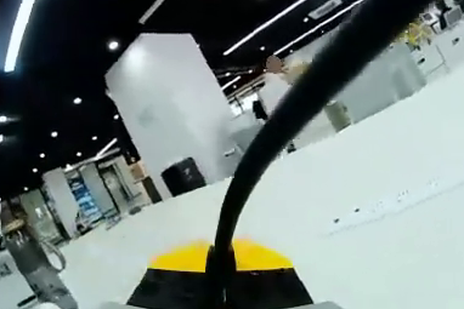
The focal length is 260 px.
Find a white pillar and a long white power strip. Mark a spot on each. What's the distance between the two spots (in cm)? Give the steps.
White pillar: at (164, 91), depth ≈ 289.5 cm
Long white power strip: at (345, 222), depth ≈ 30.4 cm
Gap in the image plane ≈ 91.6 cm
Depth gap = 289.5 - 30.4 = 259.1 cm
Straight-line distance = √(gap in the image plane² + depth gap²) = √(91.6² + 259.1²) = 274.8 cm
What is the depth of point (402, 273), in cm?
15.5
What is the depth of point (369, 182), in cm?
37.0
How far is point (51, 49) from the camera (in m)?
2.628
